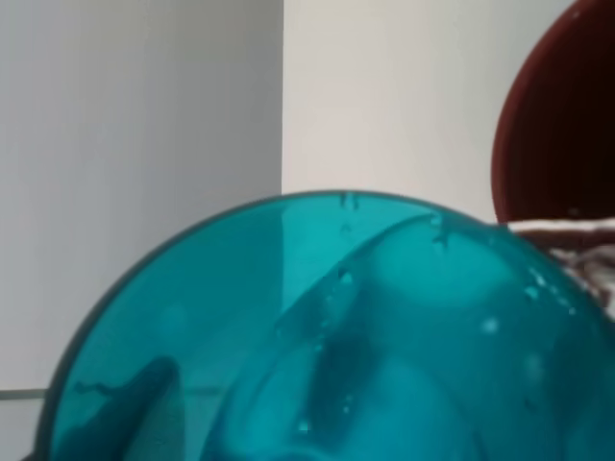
<question>Estimate the distance from the camera to the point at (x=44, y=112).
1) 45 cm 2) 32 cm</question>
<answer>2) 32 cm</answer>
<question>Camera-wise, the point at (x=409, y=28) or the point at (x=150, y=37), which is closer?
1) the point at (x=409, y=28) 2) the point at (x=150, y=37)</question>
<answer>1) the point at (x=409, y=28)</answer>
<question>More than 80 cm between the camera and the point at (x=135, y=143)?
1) Yes 2) No</question>
<answer>2) No</answer>
<question>Camera-to-point at (x=14, y=36) range?
1) 31 cm 2) 18 cm</question>
<answer>1) 31 cm</answer>
<question>how far is the point at (x=135, y=143) from the point at (x=74, y=165) in real life
1) 2 cm 2) 4 cm</question>
<answer>2) 4 cm</answer>
